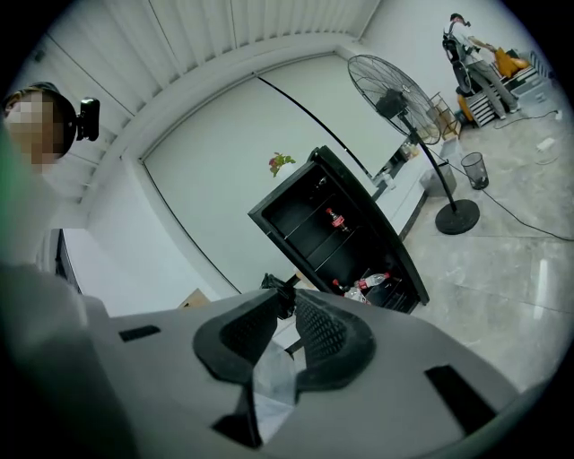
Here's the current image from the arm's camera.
The distance from the camera to the spot at column 172, row 208 is 1103 millimeters.
From the viewpoint of this photo, the spot at column 300, row 164 is 1206 millimeters away.
Looking through the camera, the spot at column 278, row 132 is about 1198 millimeters away.
In this image, the depth of the spot at column 319, row 130 is roughly 1242 millimeters.
